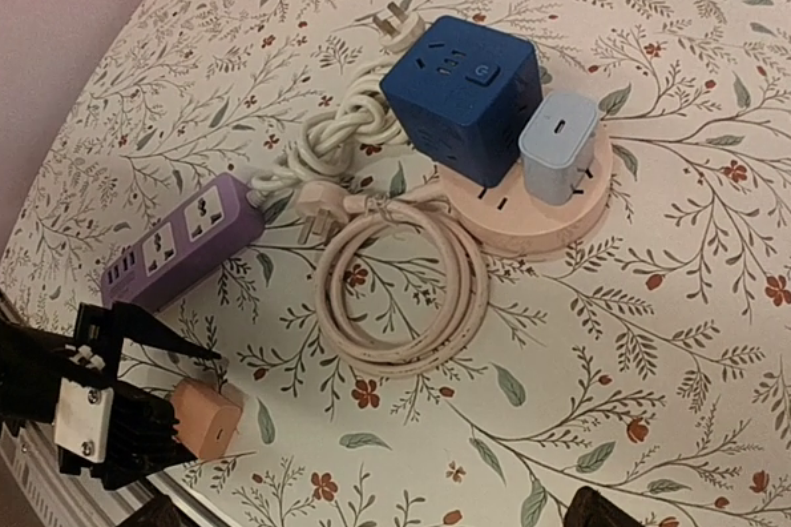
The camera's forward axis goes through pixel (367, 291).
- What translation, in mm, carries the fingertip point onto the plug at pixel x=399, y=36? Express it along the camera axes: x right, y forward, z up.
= (21, 182, 224)
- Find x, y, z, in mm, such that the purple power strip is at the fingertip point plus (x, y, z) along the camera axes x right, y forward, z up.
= (-108, 214, 100)
